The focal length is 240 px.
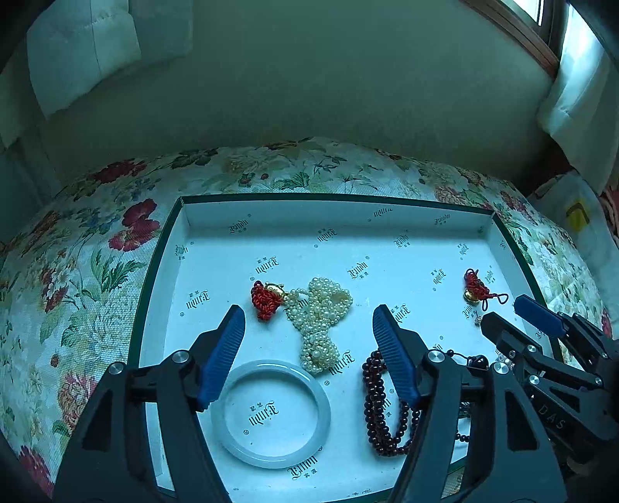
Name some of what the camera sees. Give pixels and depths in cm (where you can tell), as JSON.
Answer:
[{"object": "pale jade bangle", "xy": [271, 414]}, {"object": "dark red bead strand", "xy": [381, 410]}, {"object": "shallow white box", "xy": [201, 228], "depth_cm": 19.5}, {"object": "red knot charm", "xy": [265, 298], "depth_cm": 15.2}, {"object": "plain wall", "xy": [310, 77], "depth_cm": 30.5}]

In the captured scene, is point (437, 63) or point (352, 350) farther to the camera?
point (437, 63)

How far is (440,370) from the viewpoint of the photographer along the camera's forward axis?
64 millimetres

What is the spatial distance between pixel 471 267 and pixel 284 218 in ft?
0.629

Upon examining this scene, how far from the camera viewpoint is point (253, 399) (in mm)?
120

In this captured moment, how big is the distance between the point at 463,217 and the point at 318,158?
19.2 cm

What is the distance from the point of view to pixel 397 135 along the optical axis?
0.393 metres

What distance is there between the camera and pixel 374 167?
0.977ft

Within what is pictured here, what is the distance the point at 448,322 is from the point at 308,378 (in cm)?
12.1

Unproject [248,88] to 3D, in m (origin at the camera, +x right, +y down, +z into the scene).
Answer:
(-0.094, -0.249, 0.299)

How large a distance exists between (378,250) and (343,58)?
0.313 meters

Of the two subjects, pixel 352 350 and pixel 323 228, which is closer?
pixel 352 350

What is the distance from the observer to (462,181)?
1.167ft

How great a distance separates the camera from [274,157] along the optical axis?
292 mm

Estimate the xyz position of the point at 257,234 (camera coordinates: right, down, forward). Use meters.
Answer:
(-0.044, -0.013, 0.201)

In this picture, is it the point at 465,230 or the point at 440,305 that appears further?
the point at 465,230

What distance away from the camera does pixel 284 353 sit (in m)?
0.142

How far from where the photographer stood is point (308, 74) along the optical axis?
300 millimetres
